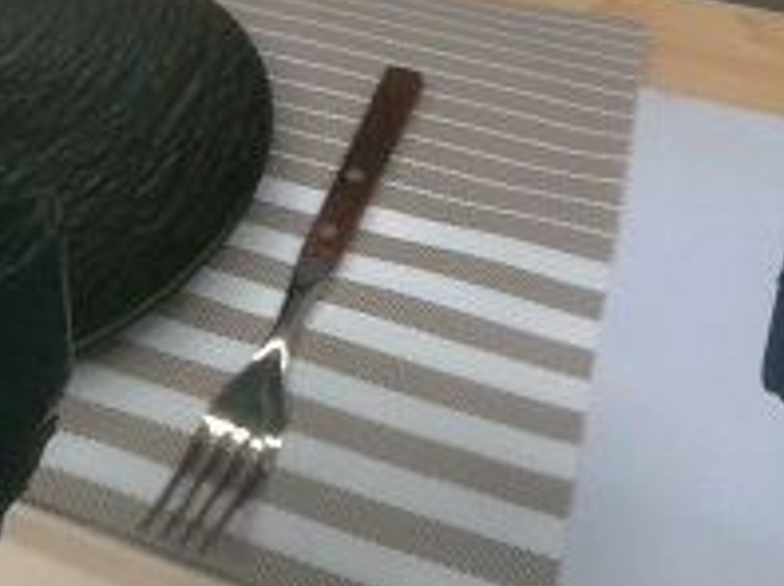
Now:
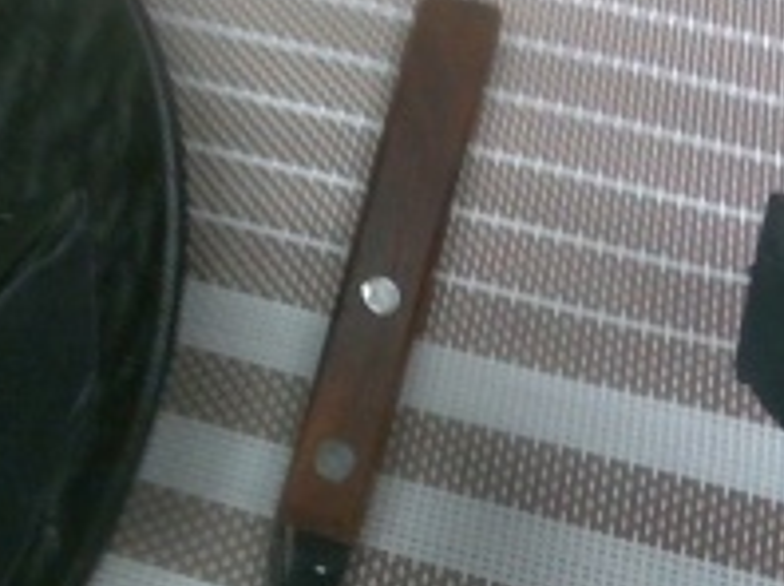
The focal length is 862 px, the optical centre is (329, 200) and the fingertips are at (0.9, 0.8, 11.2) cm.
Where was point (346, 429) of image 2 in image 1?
[332, 224]
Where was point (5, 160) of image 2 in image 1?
[190, 114]
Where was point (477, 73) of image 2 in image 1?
[409, 99]
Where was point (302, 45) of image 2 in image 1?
[327, 90]
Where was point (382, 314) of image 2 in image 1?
[354, 183]
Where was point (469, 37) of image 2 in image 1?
[406, 85]
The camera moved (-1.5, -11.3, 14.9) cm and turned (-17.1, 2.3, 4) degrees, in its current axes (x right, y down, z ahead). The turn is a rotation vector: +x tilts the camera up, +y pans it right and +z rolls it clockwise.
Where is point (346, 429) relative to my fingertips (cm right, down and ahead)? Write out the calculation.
In image 1: (332, 224)
Lens distortion: small
With the camera's turn undone = (332, 224) rotated by (17.1, -2.3, -4) degrees = (289, -38)
Disparity in y = -38 - 429 = -467 px
Pixels from centre = -38 - 200 = -238 px
Depth = (focal length × move down - pixels from centre × move ahead) / disparity = (862 × (-11.3) - (-238) × 14.9) / (-467) = (-9740.6 - (-3546.2)) / (-467) = -6194.4 / (-467) = 13.3 cm
Right of the camera = (x - centre x) × depth / focal length = (346 - 329) × 13.3 / 862 = 0.3 cm
Down from the camera = (y - centre y) × depth / focal length = (429 - 200) × 13.3 / 862 = 3.5 cm
Offset = (right, down, depth) - fingertips = (0.3, 3.5, 13.3) - (0.9, 0.8, 11.2) = (-0.6, 2.7, 2.1) cm
Would closing now pinch that exact spot? no
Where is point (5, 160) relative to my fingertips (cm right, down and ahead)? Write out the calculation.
In image 1: (190, 114)
Lens distortion: small
With the camera's turn undone = (190, 114) rotated by (17.1, -2.3, -4) degrees = (126, -151)
Disparity in y = -151 - 160 = -311 px
Pixels from centre = -151 - 200 = -351 px
Depth = (focal length × move down - pixels from centre × move ahead) / disparity = (862 × (-11.3) - (-351) × 14.9) / (-311) = (-9740.6 - (-5229.9)) / (-311) = -4510.7 / (-311) = 14.5 cm
Right of the camera = (x - centre x) × depth / focal length = (5 - 329) × 14.5 / 862 = -5.5 cm
Down from the camera = (y - centre y) × depth / focal length = (160 - 200) × 14.5 / 862 = -0.7 cm
Offset = (right, down, depth) - fingertips = (-5.5, -0.7, 14.5) - (0.9, 0.8, 11.2) = (-6.4, -1.5, 3.3) cm
Would closing now pinch that exact spot? no
